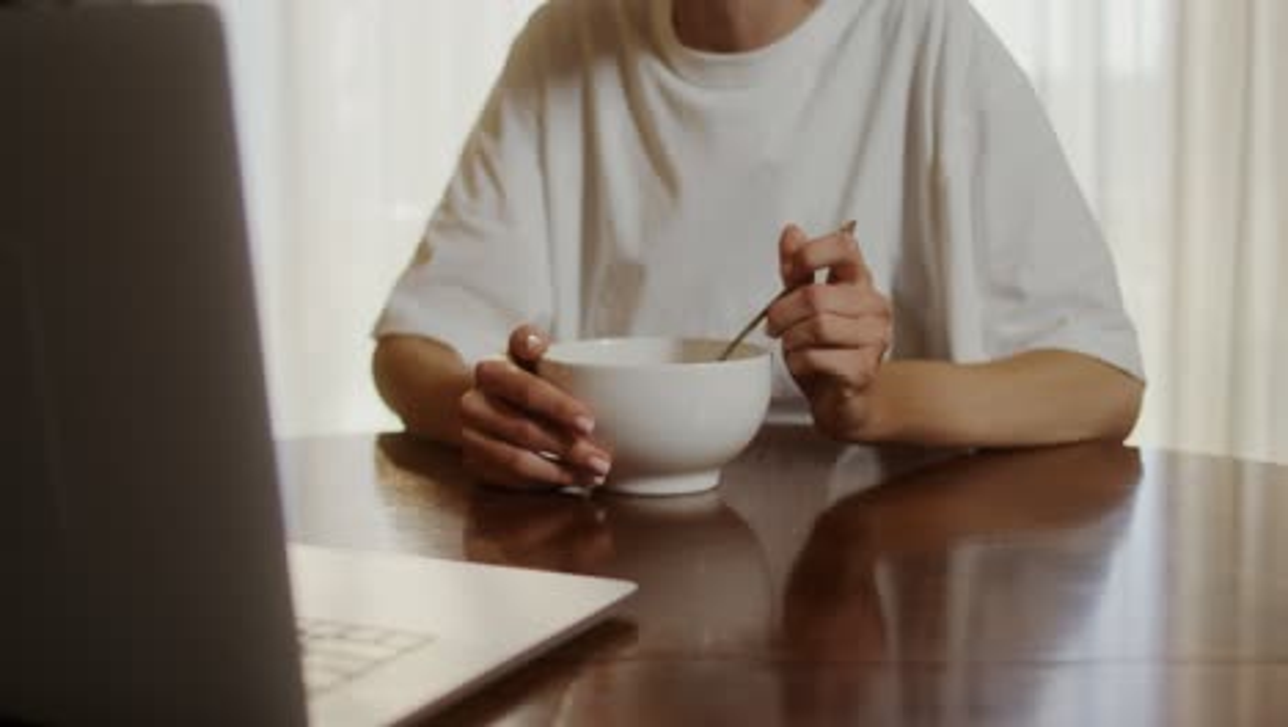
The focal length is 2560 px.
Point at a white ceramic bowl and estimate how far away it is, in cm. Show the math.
Pixel: (664, 406)
Edge pixels: (538, 370), (758, 428)
Span in the image = √((758 - 538)² + (428 - 370)²) = 228 px
Real span ≈ 14.5 cm
Depth = focal length · real span / span in the image = 2560 · 14.5 / 228 = 162.8 cm
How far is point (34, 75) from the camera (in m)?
1.037
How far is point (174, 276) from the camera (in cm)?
104.8
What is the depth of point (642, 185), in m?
2.125
